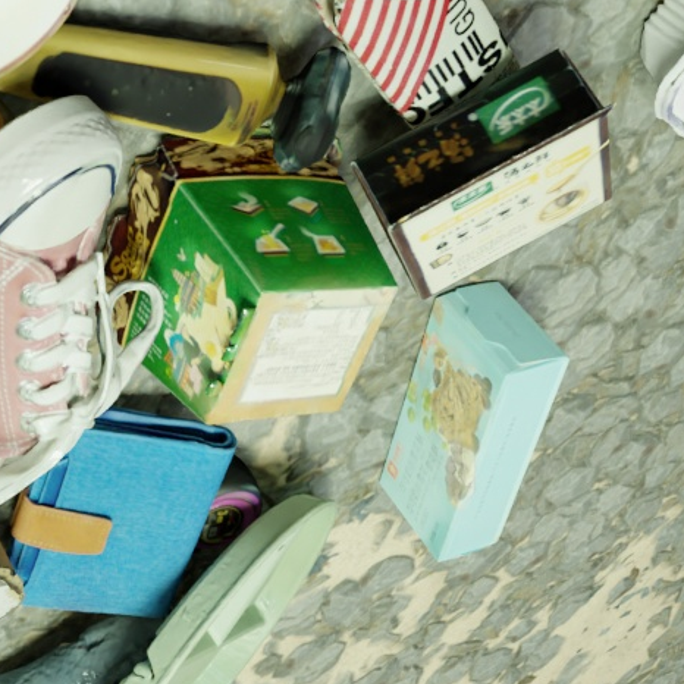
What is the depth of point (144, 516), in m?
0.72
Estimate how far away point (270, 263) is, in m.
0.59
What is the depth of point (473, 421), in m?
0.82
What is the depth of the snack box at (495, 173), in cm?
64.8
